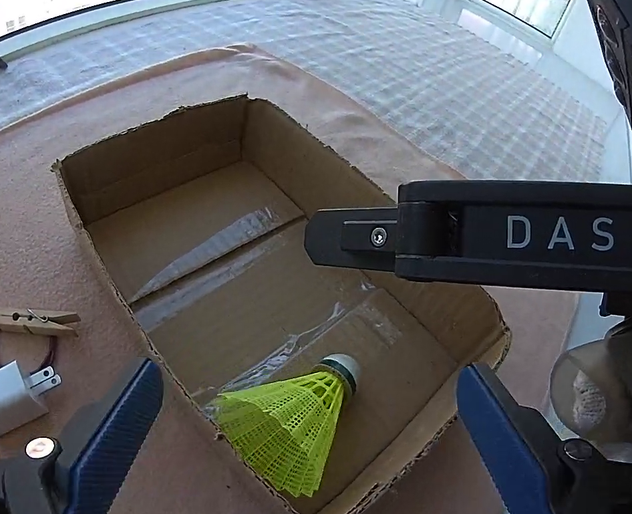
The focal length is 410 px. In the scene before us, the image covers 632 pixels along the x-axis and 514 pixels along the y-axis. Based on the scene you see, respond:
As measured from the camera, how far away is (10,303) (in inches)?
8.61

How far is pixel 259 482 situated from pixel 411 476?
11.6 cm

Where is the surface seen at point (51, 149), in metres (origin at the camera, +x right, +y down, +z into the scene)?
(-0.241, -0.097, 0.310)

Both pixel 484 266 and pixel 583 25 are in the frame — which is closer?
pixel 484 266

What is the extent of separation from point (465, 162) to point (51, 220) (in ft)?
1.395

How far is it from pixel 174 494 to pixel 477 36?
3.584 ft

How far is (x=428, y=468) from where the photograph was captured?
222 mm

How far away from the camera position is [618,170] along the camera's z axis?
2.012 ft

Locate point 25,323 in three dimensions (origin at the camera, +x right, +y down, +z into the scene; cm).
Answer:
(-17.6, 4.2, 20.2)

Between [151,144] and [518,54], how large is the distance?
39.63 inches

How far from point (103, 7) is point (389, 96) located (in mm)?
460

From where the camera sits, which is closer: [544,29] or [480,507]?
[480,507]

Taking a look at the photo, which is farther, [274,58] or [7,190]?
[274,58]

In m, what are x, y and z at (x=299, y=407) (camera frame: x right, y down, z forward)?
(-0.007, 0.069, 0.180)

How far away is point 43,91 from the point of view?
14.32 inches

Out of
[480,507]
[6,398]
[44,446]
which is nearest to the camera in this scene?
[44,446]

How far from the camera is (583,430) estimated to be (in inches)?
4.07

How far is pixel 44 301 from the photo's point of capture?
228 millimetres

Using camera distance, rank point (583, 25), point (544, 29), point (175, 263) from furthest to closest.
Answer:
point (544, 29)
point (583, 25)
point (175, 263)

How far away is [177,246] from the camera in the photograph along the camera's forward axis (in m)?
0.276

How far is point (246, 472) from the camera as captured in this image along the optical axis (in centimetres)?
15.1

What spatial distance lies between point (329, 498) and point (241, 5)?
733 mm

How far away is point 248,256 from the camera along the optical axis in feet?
0.936
